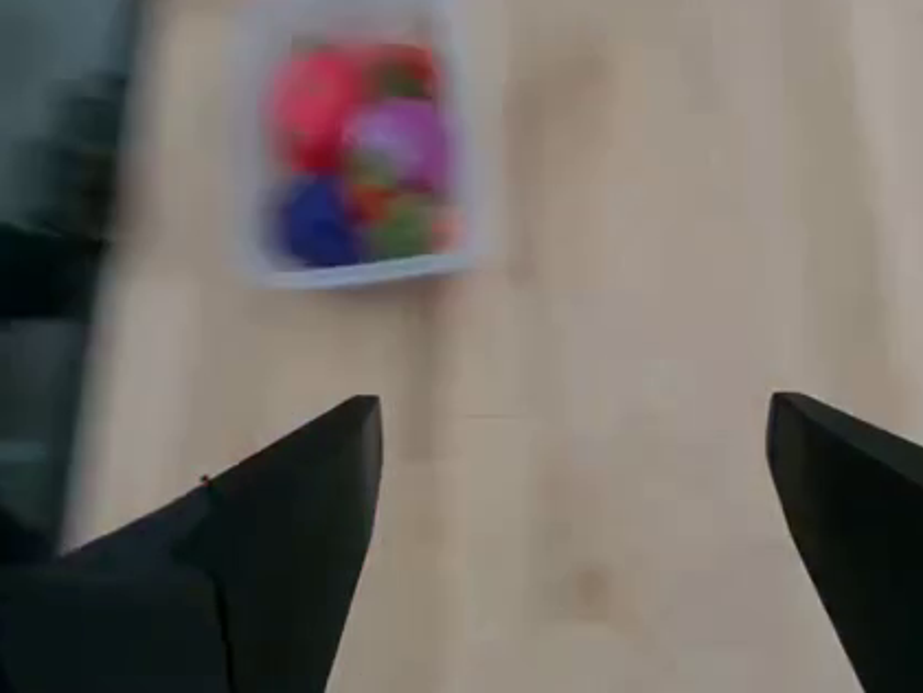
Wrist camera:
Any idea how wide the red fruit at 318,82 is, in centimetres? 4.0
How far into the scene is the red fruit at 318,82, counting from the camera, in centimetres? 35.3
